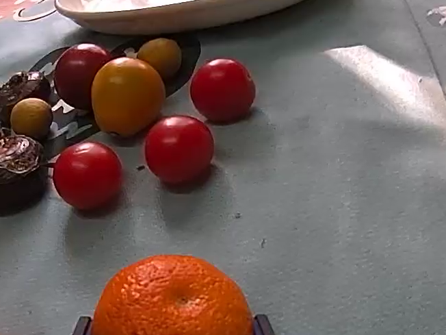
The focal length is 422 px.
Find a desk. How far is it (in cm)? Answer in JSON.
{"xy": [421, 185], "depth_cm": 13.6}
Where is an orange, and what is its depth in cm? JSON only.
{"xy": [173, 331], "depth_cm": 9.9}
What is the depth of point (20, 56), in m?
0.328
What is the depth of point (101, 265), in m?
0.161
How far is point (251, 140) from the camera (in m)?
0.182
